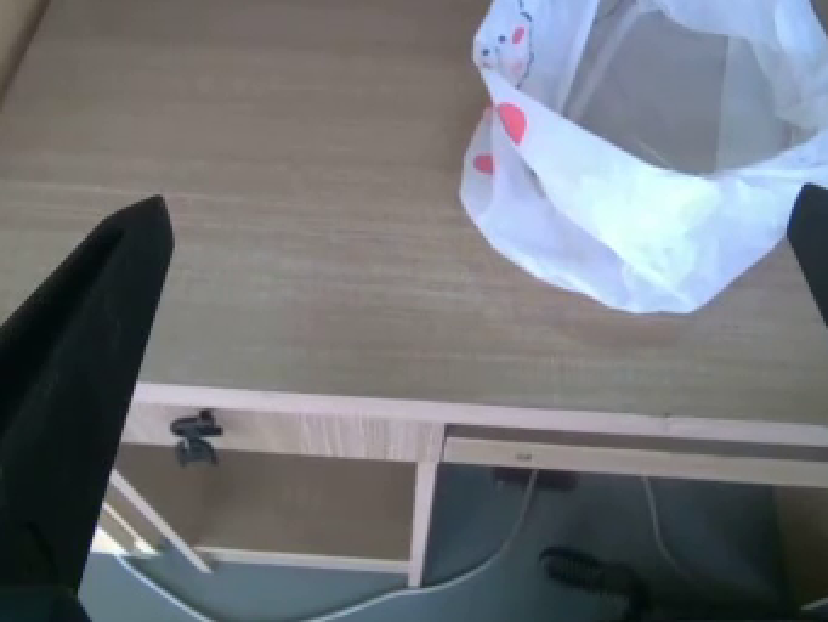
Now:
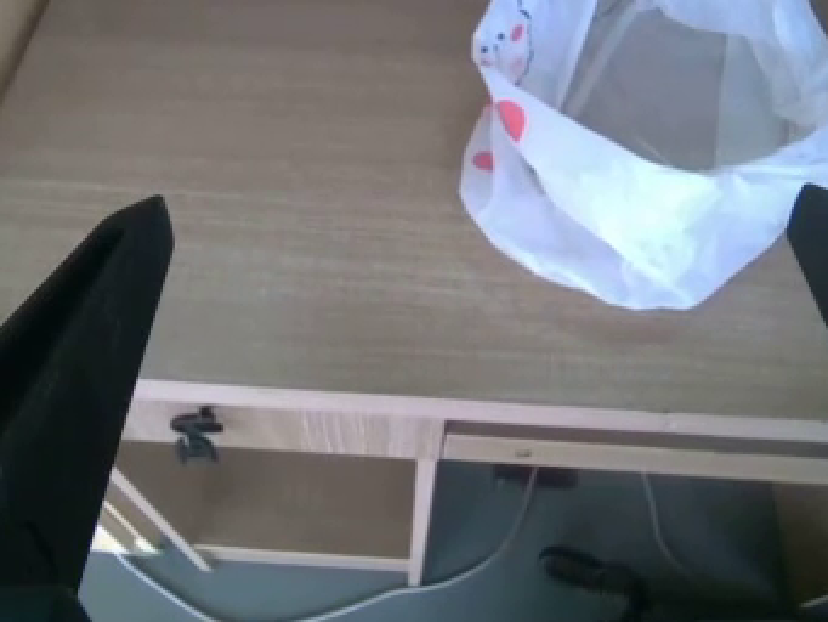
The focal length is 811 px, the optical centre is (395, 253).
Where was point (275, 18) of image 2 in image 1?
[275, 20]
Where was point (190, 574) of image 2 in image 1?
[190, 575]
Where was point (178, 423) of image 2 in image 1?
[177, 427]
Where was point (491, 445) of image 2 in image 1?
[491, 448]
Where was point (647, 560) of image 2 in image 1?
[647, 561]
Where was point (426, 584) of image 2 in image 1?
[426, 585]
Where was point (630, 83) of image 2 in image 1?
[631, 86]
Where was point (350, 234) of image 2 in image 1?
[351, 237]
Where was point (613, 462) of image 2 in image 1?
[613, 466]
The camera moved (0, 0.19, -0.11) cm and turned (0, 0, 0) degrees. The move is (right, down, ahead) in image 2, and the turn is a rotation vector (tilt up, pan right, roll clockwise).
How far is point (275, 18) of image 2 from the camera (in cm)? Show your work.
Same point in image 1: (275, 20)
Lens distortion: small
Corrected for the turn = (275, 20) rotated by (0, 0, 0) degrees = (275, 20)
Shift in y = 20 - 18 = 2 px, too small to triangulate
Depth by eye ~ 60.1 cm
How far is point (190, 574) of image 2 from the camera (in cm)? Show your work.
Same point in image 1: (190, 575)
Lens distortion: small
Corrected for the turn = (190, 575) rotated by (0, 0, 0) degrees = (190, 575)
Shift in y = 575 - 574 = 1 px, too small to triangulate
Depth by eye ~ 105.1 cm
